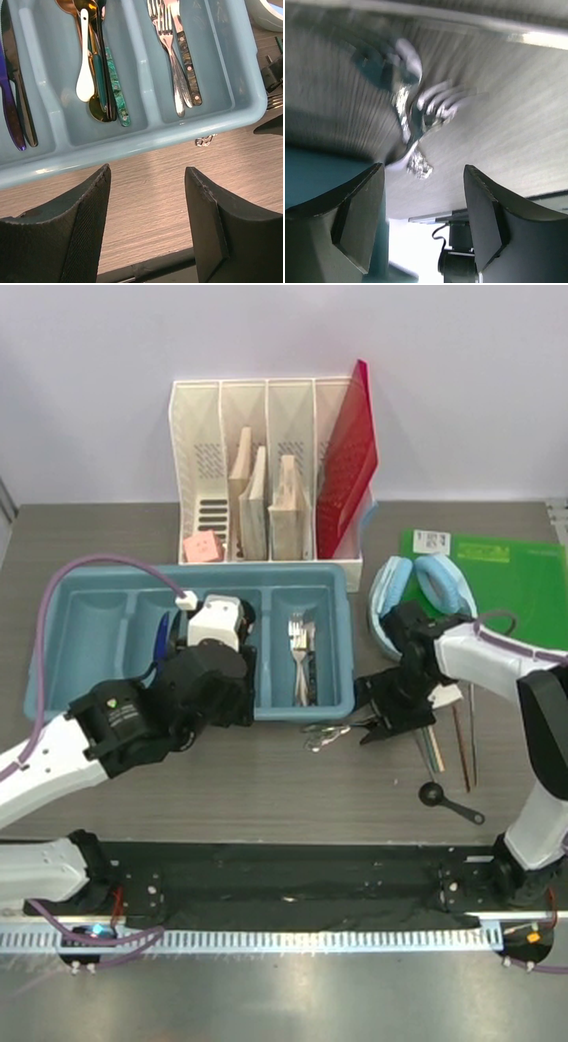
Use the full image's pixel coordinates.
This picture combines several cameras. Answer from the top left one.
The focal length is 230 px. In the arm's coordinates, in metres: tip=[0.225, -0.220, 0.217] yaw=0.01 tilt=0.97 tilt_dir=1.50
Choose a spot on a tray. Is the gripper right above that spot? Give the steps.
Tray: at (142, 141)
Where the gripper would land: (134, 166)
Error right in the picture: about 0.004 m
Error up in the picture: about 0.029 m
Picture right, in the arm's axes = (cos(yaw), sin(yaw)) = (cos(0.01), sin(0.01)) = (1.000, 0.010)
Picture up, in the arm's axes = (-sin(yaw), cos(yaw)) = (-0.010, 1.000)
Move = error right * picture right + error up * picture up = 0.004 * (1.000, 0.010) + 0.029 * (-0.010, 1.000) = (0.004, 0.029) m
New position = tip + move = (0.225, -0.220) + (0.004, 0.029) = (0.229, -0.191) m
Length of the move = sqrt(0.004^2 + 0.029^2) = 0.029 m
Lined up (within 0.02 m)? 0.029 >= 0.02, so no
